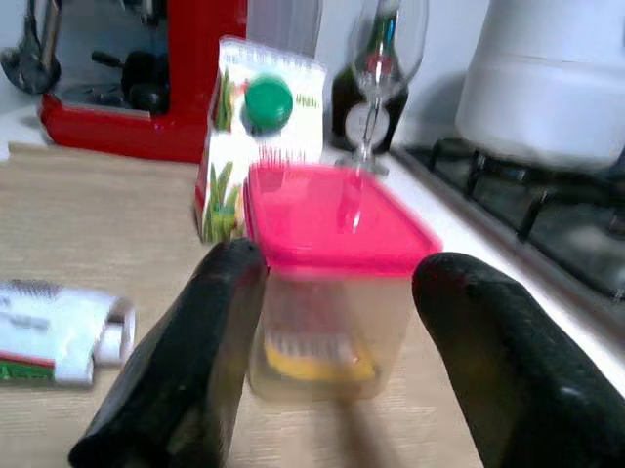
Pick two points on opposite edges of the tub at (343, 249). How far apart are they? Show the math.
Physical size ≈ 10.5 cm
Opposite edges: (341, 166), (347, 396)
Size in the image = √((347 - 341)² + (396 - 166)²) = 230 px
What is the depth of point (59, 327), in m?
0.12
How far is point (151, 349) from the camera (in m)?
0.06
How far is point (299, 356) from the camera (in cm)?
14.5
